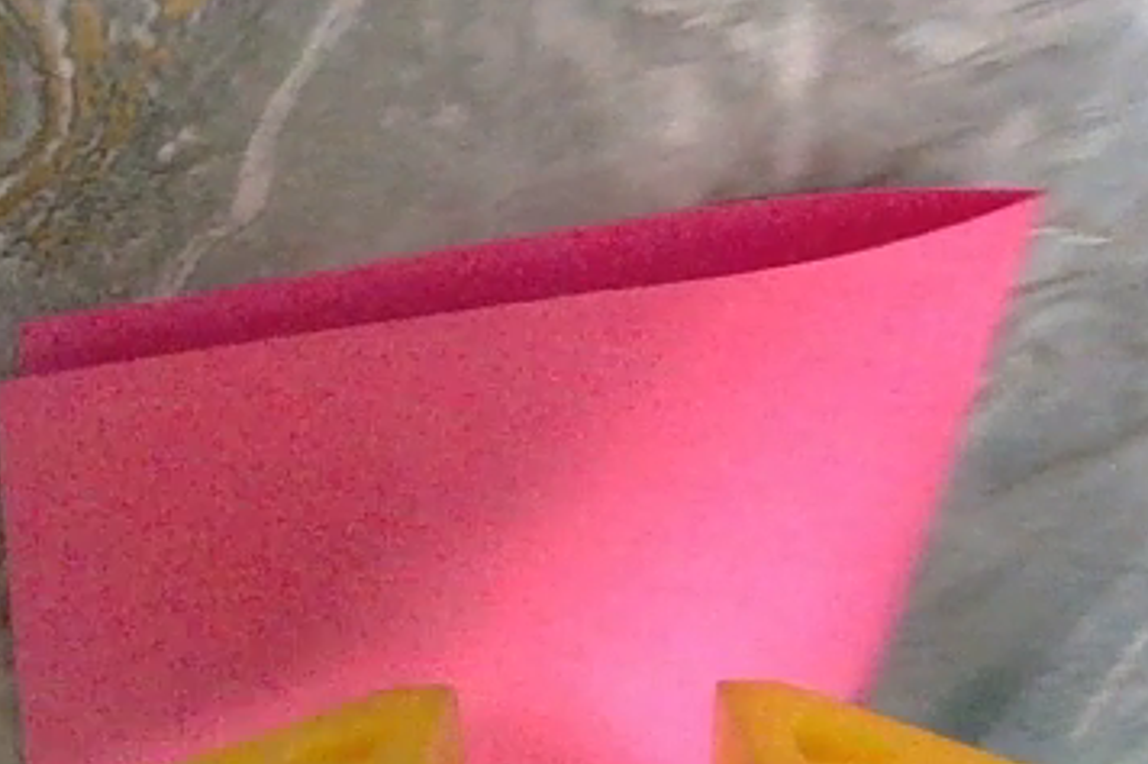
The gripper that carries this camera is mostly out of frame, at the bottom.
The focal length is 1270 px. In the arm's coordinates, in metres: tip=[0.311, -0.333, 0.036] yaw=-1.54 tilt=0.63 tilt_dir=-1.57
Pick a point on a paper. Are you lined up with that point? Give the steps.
Paper: pixel (582, 478)
Going straight down, the gripper lands at: (444, 608)
Error right in the image ≈ 0.014 m
Error up in the image ≈ 0.008 m
Image right, in the arm's axes = (cos(yaw), sin(yaw)) = (cos(-1.54), sin(-1.54)) = (0.031, -1.000)
Image up, in the arm's axes = (-sin(yaw), cos(yaw)) = (1.000, 0.031)
Move = error right * image right + error up * image up = 0.014 * (0.031, -1.000) + 0.008 * (1.000, 0.031) = (0.008, -0.014) m
New position = tip + move = (0.311, -0.333) + (0.008, -0.014) = (0.319, -0.347) m
Distance to move = sqrt(0.008^2 + (-0.014)^2) = 0.016 m
Lined up (within 0.02 m)? 0.016 < 0.02, so yes
